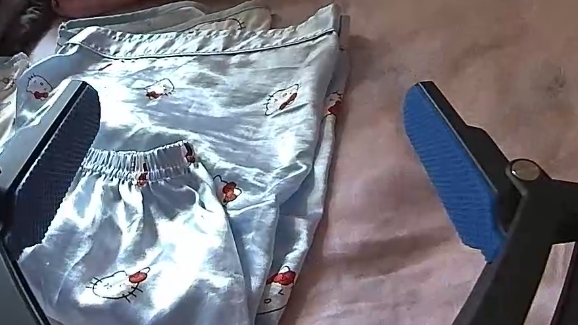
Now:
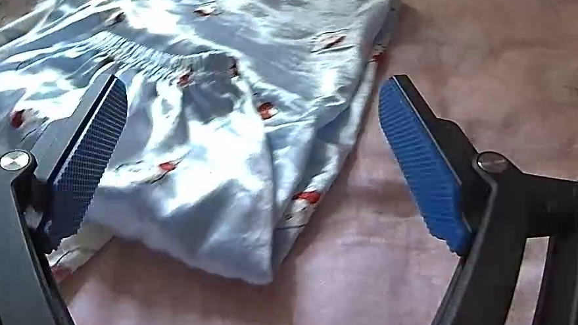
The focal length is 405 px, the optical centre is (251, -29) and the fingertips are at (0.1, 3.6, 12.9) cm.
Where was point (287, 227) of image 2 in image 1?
[267, 312]
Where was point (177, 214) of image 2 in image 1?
[156, 323]
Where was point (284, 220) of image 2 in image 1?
[263, 305]
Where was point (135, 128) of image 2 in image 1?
[103, 239]
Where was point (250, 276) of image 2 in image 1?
out of view
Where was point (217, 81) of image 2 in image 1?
[172, 176]
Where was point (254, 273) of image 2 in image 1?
out of view
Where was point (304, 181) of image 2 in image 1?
[276, 263]
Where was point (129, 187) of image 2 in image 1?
[107, 303]
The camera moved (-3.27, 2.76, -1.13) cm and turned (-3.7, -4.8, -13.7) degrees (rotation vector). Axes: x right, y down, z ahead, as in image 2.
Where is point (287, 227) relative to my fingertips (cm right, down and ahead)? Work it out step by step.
In image 1: (267, 312)
Lens distortion: too large to triangulate
Estimated depth ≈ 15.6 cm
Right of the camera ≈ 1.6 cm
Down from the camera ≈ 11.6 cm
Offset = (right, down, depth) − fingertips = (1.6, 11.6, 15.6) − (0.1, 3.6, 12.9) = (1.5, 8.0, 2.7) cm
Between the fingers? no
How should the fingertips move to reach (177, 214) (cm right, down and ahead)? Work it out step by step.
In image 1: (156, 323)
Lens distortion: too large to triangulate
Estimated depth ≈ 14.3 cm
Right of the camera ≈ -3.1 cm
Down from the camera ≈ 10.0 cm
Offset = (right, down, depth) − fingertips = (-3.1, 10.0, 14.3) − (0.1, 3.6, 12.9) = (-3.2, 6.4, 1.4) cm
Between the fingers? no
